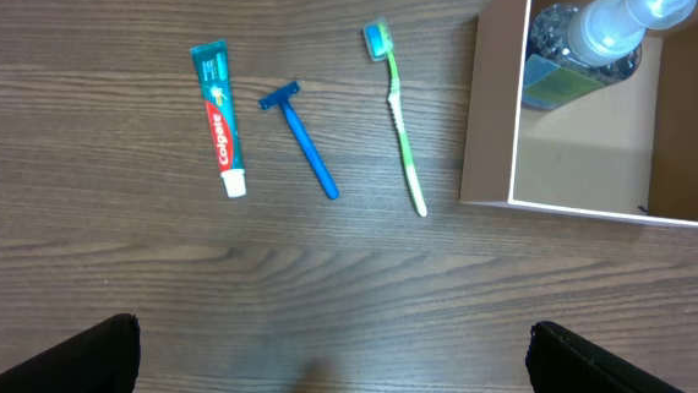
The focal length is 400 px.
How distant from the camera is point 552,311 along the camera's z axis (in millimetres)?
383

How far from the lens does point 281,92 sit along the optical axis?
0.36m

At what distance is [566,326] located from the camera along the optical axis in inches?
15.08

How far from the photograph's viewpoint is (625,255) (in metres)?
0.39

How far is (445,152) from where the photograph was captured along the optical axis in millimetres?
381

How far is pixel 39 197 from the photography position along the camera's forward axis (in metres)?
0.36

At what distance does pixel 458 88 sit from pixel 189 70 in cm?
25.7

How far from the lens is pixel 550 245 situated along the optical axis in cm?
38.4

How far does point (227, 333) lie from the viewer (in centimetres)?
36.5

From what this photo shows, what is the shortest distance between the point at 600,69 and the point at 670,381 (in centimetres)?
31.6

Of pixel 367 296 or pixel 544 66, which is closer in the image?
pixel 544 66

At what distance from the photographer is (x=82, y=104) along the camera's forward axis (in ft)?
1.19

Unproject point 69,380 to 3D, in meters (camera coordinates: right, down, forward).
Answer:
(-0.050, 0.033, 0.069)

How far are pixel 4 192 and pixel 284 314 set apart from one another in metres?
0.28

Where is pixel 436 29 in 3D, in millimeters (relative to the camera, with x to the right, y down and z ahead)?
(84, -161, 384)

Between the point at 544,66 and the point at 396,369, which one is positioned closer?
the point at 544,66

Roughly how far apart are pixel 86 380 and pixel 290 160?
0.31 meters

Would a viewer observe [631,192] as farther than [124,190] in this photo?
Yes

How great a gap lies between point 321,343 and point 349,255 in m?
0.09

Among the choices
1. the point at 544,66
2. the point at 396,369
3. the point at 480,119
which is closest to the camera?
the point at 544,66

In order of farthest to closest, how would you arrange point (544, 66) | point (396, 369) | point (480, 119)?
point (396, 369)
point (480, 119)
point (544, 66)

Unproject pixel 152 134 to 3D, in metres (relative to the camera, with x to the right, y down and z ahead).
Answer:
(-0.184, -0.059, 0.365)

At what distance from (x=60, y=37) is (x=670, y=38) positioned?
58.3 cm
